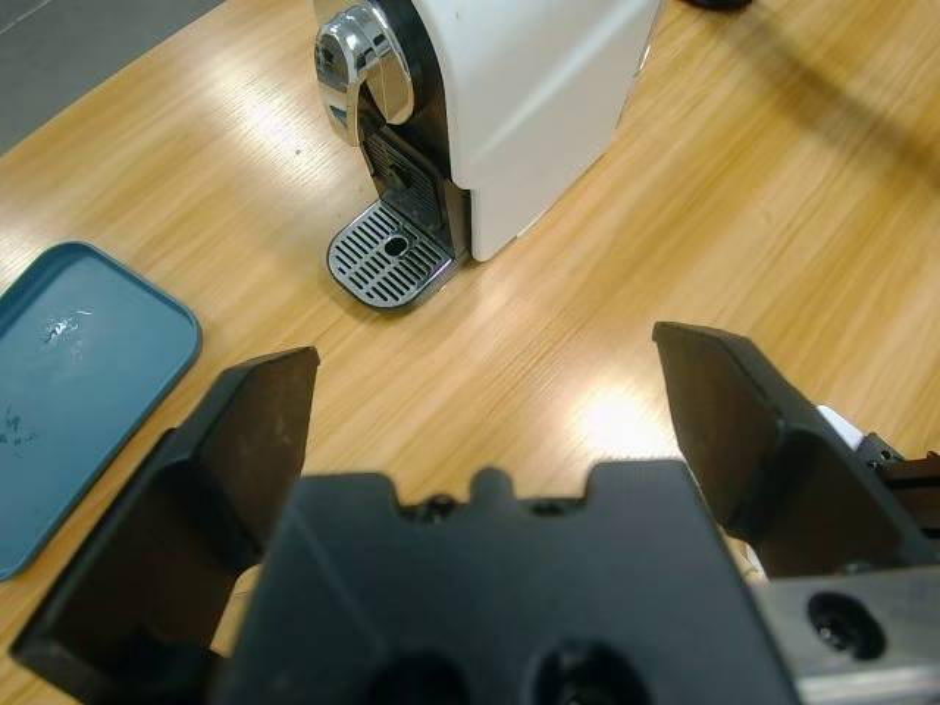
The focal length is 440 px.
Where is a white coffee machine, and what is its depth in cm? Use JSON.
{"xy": [478, 106], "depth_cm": 21.6}
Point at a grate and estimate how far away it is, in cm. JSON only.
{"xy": [379, 257], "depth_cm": 33.9}
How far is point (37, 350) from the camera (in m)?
0.34
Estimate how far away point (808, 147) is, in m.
0.41
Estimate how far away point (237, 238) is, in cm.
36.8
